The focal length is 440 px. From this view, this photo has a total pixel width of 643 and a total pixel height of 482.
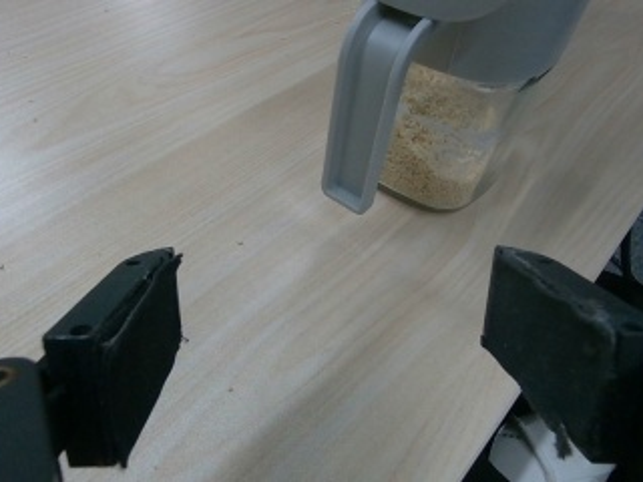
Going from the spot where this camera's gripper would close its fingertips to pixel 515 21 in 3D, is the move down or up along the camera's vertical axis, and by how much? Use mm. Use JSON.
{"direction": "up", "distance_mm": 76}

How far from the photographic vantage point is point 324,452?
0.142m

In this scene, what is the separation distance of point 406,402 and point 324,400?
2.9 cm

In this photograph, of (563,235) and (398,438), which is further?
(563,235)

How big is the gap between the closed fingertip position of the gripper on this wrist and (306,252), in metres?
0.080

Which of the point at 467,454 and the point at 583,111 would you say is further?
the point at 583,111

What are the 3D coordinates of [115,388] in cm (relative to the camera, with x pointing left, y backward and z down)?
(3.2, -6.6, 2.3)

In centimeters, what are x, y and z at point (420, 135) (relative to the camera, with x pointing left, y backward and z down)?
(-4.0, -18.0, -4.3)

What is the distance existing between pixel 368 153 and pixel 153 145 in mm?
131

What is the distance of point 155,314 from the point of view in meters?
0.082

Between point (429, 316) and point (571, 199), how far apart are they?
107 millimetres

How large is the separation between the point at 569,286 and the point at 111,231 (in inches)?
7.06

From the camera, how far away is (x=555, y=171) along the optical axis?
0.773 ft

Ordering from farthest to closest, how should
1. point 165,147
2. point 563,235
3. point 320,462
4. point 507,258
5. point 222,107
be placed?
1. point 222,107
2. point 165,147
3. point 563,235
4. point 320,462
5. point 507,258

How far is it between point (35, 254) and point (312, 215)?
0.123 metres

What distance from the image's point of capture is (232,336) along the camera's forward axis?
0.541ft

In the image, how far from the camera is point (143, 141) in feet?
0.760

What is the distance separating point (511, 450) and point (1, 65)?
1.153 ft

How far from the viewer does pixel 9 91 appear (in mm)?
254

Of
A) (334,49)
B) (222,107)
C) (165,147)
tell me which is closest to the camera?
(165,147)

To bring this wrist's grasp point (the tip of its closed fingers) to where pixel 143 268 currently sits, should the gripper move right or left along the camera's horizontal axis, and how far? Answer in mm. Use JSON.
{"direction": "left", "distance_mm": 39}

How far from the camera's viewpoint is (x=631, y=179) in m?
0.235

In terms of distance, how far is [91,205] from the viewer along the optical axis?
0.201 metres

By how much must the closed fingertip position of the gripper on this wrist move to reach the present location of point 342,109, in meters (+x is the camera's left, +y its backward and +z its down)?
(-0.003, -0.039, -0.054)

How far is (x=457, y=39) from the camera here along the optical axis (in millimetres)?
143

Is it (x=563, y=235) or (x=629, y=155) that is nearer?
(x=563, y=235)

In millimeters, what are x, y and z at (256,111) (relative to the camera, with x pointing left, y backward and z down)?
(39, -255, -76)
